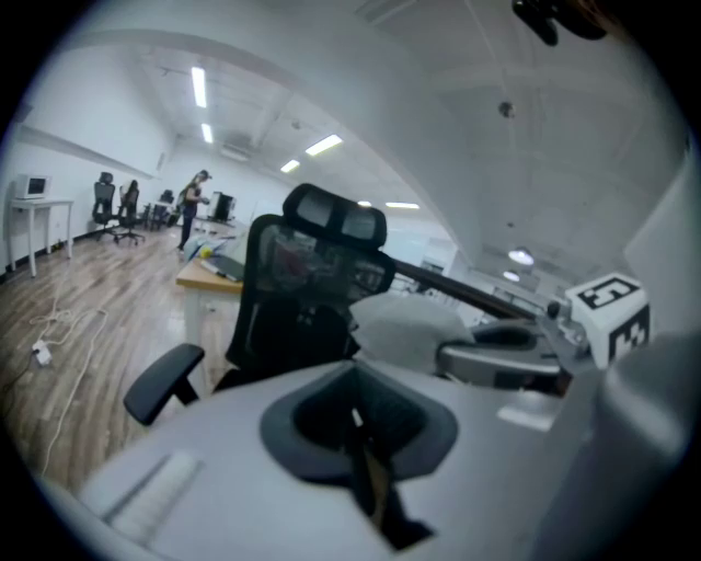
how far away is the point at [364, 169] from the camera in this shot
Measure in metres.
3.82 metres
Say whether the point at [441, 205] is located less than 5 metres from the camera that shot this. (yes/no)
yes
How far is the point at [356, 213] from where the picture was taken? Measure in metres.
0.56 metres
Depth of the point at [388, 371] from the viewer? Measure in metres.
0.09 metres
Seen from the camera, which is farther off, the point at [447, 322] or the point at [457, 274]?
the point at [457, 274]
